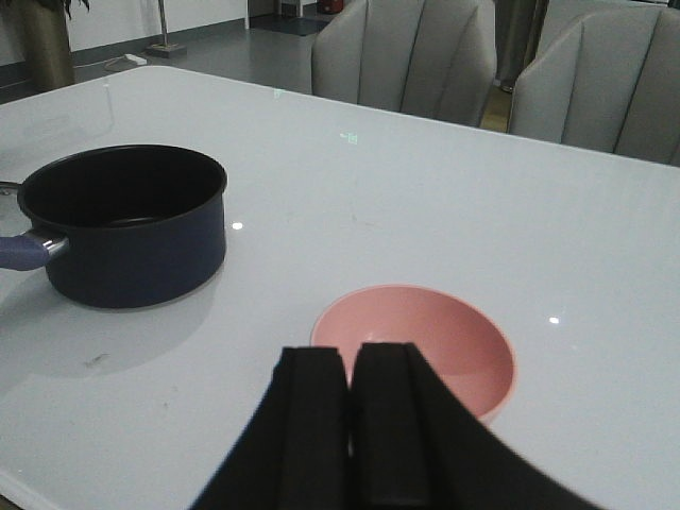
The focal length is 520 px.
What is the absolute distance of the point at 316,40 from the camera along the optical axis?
1370mm

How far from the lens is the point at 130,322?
1.440ft

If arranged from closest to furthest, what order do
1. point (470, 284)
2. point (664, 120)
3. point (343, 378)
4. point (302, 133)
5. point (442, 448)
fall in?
point (442, 448) < point (343, 378) < point (470, 284) < point (302, 133) < point (664, 120)

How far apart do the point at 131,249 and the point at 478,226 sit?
0.380m

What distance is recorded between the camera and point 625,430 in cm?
37.1

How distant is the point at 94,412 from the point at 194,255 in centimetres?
14.8

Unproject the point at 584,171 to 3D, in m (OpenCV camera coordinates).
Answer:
(0.356, -0.102, 0.757)

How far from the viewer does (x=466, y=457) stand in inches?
2.90

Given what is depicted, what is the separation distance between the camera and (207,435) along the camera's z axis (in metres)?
0.350

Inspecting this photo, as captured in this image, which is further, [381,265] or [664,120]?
[664,120]

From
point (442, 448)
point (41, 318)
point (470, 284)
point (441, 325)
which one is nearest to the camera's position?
point (442, 448)

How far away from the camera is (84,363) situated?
39.9 centimetres

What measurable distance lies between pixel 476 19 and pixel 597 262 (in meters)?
0.900

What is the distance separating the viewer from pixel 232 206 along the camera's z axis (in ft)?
2.021

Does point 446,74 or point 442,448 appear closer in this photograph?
point 442,448

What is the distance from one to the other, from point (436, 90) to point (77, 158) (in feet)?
3.405

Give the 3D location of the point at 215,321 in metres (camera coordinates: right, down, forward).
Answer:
(-0.104, 0.067, 0.446)

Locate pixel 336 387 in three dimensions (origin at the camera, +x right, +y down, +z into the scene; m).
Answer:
(0.000, 0.026, 0.094)

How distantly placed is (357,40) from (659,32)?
2.265ft

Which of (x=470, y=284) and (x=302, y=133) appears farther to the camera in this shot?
(x=302, y=133)

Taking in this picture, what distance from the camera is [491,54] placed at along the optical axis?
48.05 inches

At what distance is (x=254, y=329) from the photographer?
43.9cm

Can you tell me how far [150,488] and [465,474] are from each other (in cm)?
30.1
